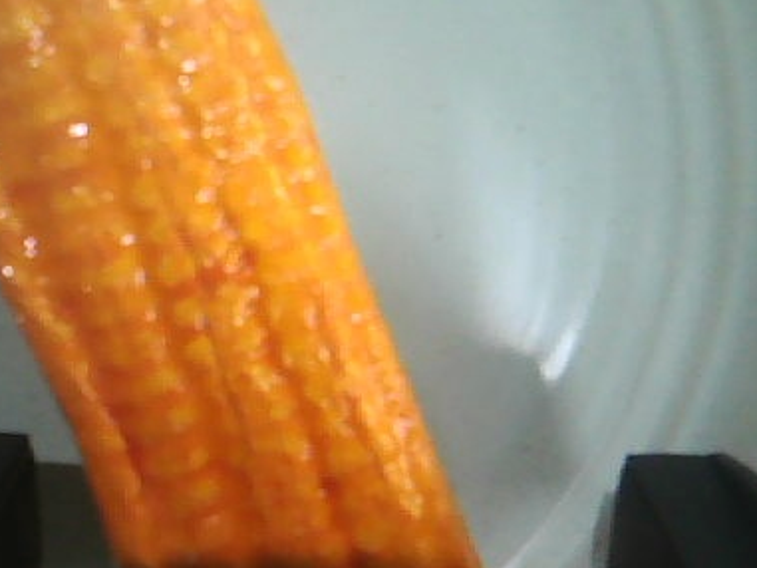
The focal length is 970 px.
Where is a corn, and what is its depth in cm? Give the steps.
Pixel: (199, 352)
Edge pixels: (53, 385), (363, 266)
Span in pixels = √((363 - 53)² + (385 - 266)²) = 332 px
True span ≈ 3.5 cm
Depth = focal length × true span / span in pixels = 970 × 3.5 / 332 = 10.2 cm
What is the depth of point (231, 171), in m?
0.102
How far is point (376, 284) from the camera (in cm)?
14.3
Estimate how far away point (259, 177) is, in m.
0.103
